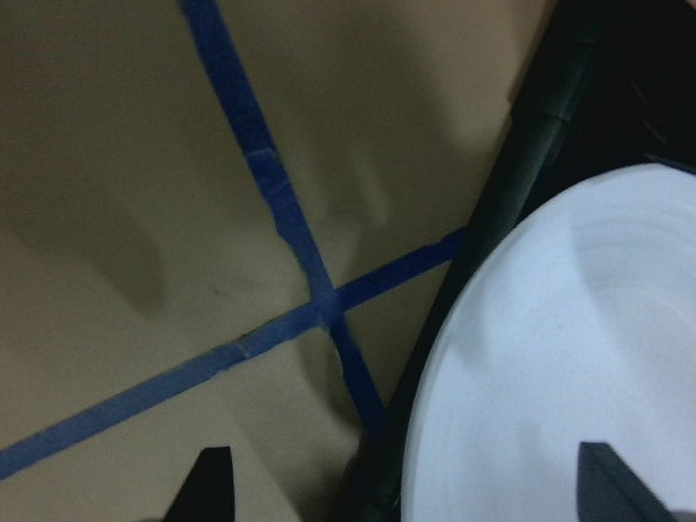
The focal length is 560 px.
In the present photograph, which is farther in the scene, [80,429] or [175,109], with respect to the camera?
[80,429]

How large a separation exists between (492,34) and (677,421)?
0.574 ft

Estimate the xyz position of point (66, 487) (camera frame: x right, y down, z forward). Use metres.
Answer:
(-0.091, 0.073, 0.183)

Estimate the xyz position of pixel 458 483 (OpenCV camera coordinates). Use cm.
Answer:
(3.8, 7.7, 19.5)

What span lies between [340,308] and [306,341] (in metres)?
0.016

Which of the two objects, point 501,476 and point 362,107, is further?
point 501,476

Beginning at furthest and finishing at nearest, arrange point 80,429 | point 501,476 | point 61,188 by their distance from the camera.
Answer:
point 501,476 → point 80,429 → point 61,188

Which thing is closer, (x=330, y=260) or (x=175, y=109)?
(x=175, y=109)

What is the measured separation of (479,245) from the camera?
0.193 m

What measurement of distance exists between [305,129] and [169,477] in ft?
0.416

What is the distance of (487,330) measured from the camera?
0.188 meters

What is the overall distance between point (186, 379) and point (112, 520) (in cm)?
5.7

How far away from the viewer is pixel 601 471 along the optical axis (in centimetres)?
12.9

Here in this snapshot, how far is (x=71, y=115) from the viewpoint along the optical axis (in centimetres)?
15.0

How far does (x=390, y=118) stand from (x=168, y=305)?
9.1cm

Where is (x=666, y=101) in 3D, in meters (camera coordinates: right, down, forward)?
(0.107, -0.054, 0.186)

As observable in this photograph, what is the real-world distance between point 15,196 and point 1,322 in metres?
0.037

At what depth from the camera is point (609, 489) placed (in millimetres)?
125

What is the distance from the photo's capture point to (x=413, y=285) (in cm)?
20.2

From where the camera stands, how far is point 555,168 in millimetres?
184

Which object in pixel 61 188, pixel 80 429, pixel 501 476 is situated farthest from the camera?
pixel 501 476

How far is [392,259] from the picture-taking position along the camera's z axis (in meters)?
0.196

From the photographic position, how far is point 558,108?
0.587 ft
